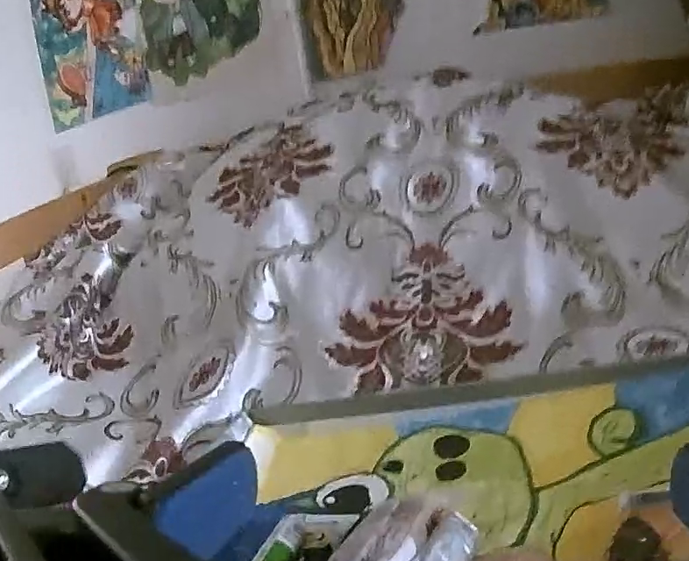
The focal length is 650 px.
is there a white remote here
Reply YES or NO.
NO
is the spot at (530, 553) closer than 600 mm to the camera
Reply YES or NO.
YES
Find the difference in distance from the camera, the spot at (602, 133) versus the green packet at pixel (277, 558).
308 mm
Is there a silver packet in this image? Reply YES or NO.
YES
